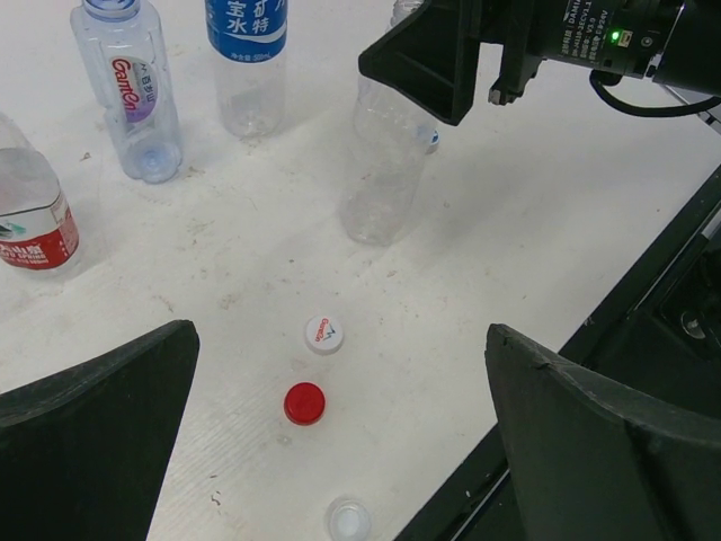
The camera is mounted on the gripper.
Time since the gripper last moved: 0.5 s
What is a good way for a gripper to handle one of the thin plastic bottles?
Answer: Close gently around its middle with light, even pressure so the thin plastic doesn't buckle.
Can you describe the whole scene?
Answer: Several clear plastic bottles stand on a scuffed white surface, with a few loose bottle caps lying nearby. Another black gripper reaches in from the upper right beside one of the bottles, while the camera's own dark jaws frame the lower part of the view.
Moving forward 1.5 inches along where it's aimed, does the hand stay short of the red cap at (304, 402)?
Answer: yes
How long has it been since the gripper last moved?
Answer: 0.5 s
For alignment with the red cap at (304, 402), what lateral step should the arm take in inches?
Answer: left by 1.4 inches
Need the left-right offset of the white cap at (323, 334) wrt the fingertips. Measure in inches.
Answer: left by 0.9 inches
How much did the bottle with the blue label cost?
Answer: The photo can't tell us what that bottle cost.
